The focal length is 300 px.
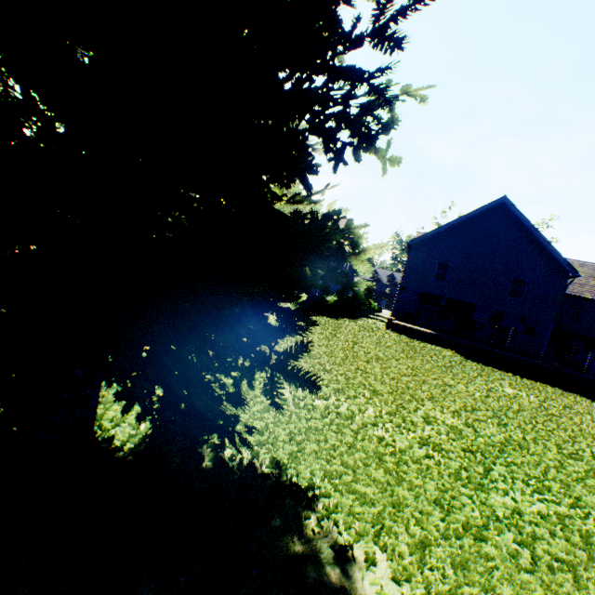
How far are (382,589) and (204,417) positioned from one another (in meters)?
1.98

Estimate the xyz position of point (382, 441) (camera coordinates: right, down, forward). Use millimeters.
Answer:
(1402, 2367, 4902)

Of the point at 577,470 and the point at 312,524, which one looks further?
the point at 577,470

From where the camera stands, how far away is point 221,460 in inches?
134

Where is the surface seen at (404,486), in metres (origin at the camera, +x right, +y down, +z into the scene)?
(1.36, 2.39, 3.77)

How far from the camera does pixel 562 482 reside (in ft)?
16.9

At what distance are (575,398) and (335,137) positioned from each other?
17.4 metres

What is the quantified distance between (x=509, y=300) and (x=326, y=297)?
507 inches

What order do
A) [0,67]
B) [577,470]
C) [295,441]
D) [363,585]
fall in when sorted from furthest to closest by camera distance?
1. [577,470]
2. [295,441]
3. [363,585]
4. [0,67]

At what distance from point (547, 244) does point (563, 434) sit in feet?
56.6

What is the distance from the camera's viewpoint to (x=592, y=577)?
310 centimetres

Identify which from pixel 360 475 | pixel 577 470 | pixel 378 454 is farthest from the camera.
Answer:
pixel 577 470

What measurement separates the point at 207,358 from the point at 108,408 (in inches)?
125

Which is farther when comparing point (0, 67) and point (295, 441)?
point (295, 441)

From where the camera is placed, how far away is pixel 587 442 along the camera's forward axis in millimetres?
7668

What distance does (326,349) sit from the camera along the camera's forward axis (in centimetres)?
1055

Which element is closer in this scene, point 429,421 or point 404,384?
point 429,421

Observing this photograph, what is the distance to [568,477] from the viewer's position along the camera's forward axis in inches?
210

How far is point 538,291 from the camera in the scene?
2055 cm

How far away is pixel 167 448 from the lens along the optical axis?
3318 mm

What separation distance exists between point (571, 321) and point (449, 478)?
33252 mm

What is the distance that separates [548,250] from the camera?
65.5ft

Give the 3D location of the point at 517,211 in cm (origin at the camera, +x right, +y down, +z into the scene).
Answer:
(1523, -596, 2061)
